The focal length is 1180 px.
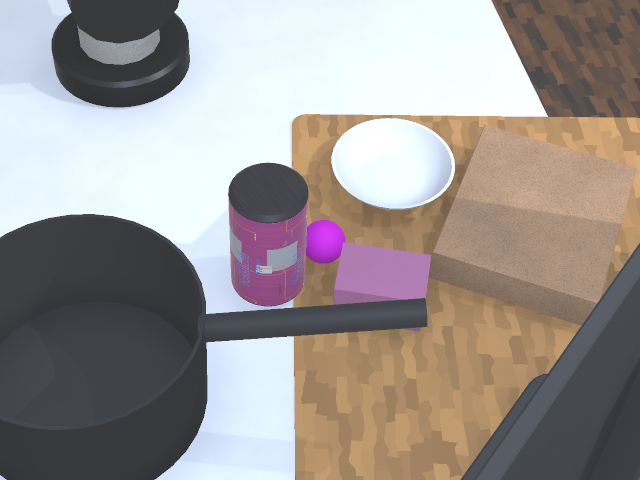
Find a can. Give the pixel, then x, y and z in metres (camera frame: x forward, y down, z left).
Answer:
(268, 233), at (0.962, -0.005, 0.042)

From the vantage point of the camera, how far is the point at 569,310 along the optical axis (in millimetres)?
1034

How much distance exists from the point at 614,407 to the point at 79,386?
0.463 metres

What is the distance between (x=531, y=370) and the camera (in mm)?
1012

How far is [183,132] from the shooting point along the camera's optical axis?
117.9 cm

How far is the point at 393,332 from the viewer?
40.63 inches

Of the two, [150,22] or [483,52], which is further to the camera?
[483,52]

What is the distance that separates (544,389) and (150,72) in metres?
0.802

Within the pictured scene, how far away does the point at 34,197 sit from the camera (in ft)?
3.668

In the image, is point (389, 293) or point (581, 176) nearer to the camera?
point (389, 293)

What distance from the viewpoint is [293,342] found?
40.31 inches

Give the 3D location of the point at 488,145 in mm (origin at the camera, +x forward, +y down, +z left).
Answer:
(1127, -90, -160)

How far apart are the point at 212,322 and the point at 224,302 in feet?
0.509

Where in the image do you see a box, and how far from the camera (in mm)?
[533,225], 1066 mm

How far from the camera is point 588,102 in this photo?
2594mm

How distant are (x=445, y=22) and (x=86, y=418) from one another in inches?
23.91

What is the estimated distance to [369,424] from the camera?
97.3cm

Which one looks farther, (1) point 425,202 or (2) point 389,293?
(1) point 425,202

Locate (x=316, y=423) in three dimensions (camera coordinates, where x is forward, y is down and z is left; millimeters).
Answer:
(971, 151, 3)
